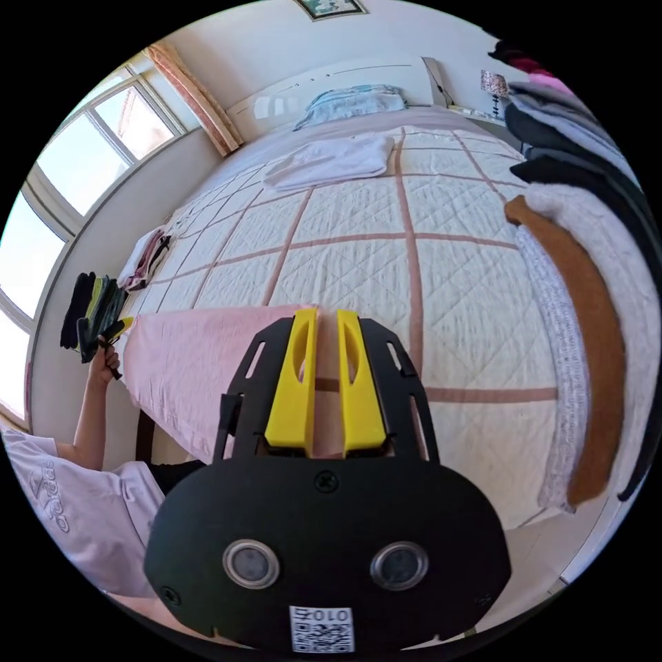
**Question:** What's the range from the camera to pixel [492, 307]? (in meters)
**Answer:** About 0.138 meters.

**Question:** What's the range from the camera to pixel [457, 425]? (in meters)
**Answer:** About 0.117 meters.

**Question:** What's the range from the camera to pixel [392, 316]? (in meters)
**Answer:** About 0.164 meters.

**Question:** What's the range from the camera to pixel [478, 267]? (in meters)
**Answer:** About 0.156 meters.

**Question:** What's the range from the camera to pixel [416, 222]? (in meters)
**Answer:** About 0.200 meters.

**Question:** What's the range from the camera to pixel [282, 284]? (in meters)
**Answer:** About 0.219 meters.

